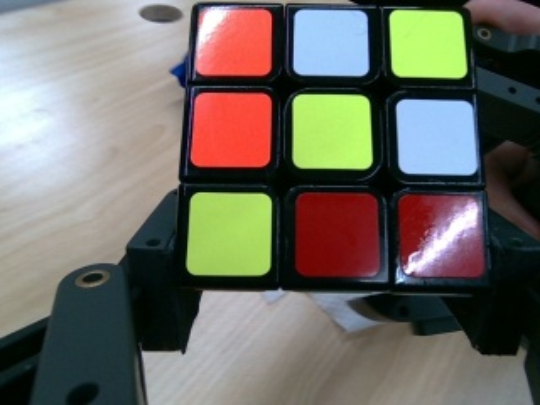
Looking at the surface at 446,183 and the surface at 191,380, what sits nearer the lens is the surface at 446,183.
The estimated depth of the surface at 405,198 from the camera is 2.9 inches.
From where the picture was taken, the surface at 382,373 is about 7.6 inches away.
Of the surface at 385,167 and the surface at 129,137, the lower depth value goes to the surface at 385,167.
Measured from the camera, the surface at 39,259 is 8.3 inches away.
Measured point to point, the surface at 129,137 and the surface at 446,183 are 10.2 inches apart.
